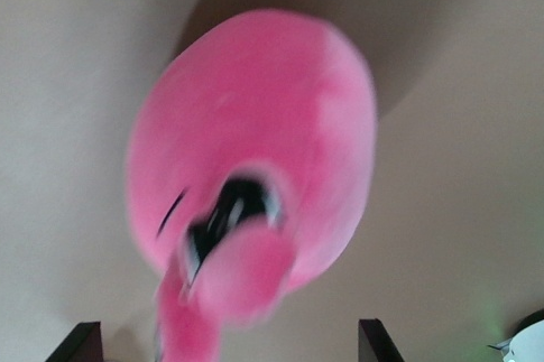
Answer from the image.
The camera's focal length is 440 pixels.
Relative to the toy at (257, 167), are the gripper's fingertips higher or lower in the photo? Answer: Lower
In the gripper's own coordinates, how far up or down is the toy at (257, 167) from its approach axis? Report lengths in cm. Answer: Up 5.7 centimeters
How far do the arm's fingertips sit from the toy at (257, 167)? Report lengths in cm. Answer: About 6.5 centimeters
